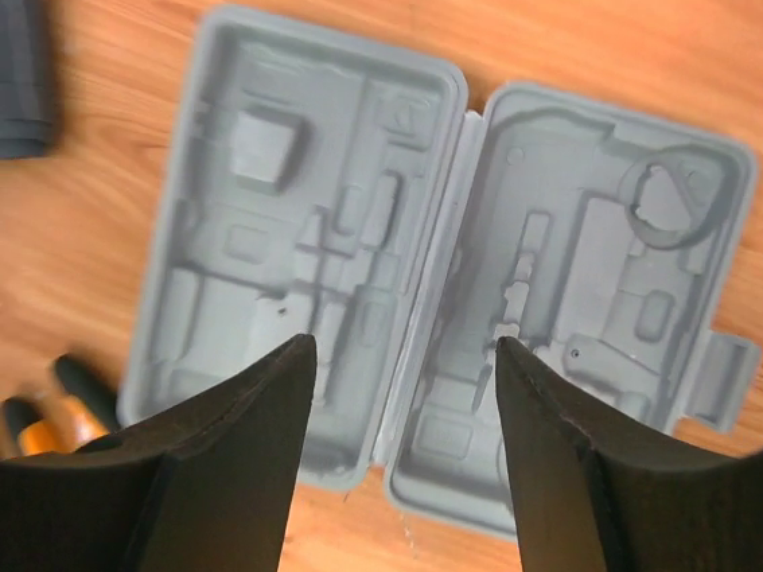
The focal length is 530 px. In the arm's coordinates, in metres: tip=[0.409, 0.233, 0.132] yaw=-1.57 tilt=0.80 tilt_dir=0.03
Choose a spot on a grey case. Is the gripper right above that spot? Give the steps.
Grey case: at (347, 209)
Going straight down, the gripper lands at: (418, 310)
Error right in the image: about -0.034 m
Error up in the image: about 0.046 m
Image right, in the arm's axes = (cos(yaw), sin(yaw)) = (cos(-1.57), sin(-1.57)) = (0.001, -1.000)
Image up, in the arm's axes = (-sin(yaw), cos(yaw)) = (1.000, 0.001)
Move = error right * image right + error up * image up = -0.034 * (0.001, -1.000) + 0.046 * (1.000, 0.001) = (0.046, 0.034) m
Goal = tip + move = (0.409, 0.233) + (0.046, 0.034) = (0.455, 0.267) m
Length of the move = sqrt(0.046^2 + 0.034^2) = 0.057 m
Lined up (within 0.02 m)? 0.057 >= 0.02, so no
